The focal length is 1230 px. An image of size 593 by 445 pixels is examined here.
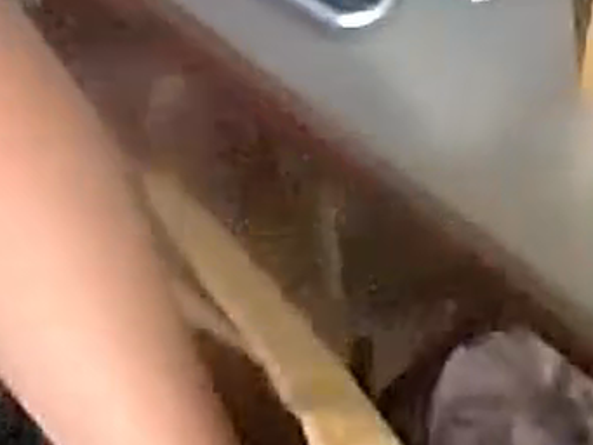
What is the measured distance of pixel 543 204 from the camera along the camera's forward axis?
582 mm

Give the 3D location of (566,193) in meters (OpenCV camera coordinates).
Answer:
(0.129, -0.014, 0.579)

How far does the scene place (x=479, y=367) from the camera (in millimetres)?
1090

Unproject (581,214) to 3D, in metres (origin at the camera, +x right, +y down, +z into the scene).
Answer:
(0.135, -0.004, 0.576)

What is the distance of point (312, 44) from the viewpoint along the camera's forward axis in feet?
2.061

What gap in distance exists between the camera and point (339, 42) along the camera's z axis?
2.045 ft

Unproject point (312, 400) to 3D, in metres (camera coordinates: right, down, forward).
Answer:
(0.005, 0.056, 0.389)

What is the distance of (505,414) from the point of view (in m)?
1.060

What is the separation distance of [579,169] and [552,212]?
0.080ft

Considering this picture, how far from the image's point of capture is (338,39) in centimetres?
62.4

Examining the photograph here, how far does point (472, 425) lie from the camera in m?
1.069

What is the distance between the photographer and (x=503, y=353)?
1082mm

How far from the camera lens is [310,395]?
390 mm
